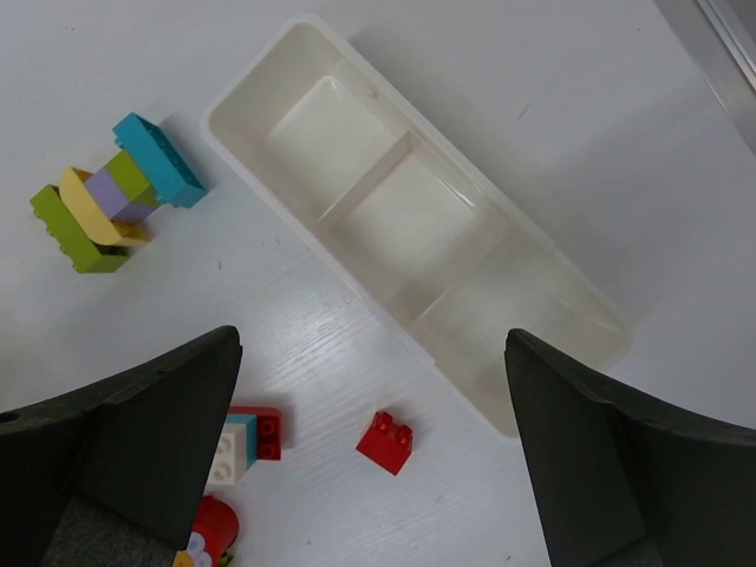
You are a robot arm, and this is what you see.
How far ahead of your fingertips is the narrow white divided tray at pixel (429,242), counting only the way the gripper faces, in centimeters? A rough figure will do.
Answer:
14 centimeters.
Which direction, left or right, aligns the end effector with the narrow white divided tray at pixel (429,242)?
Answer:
Right.
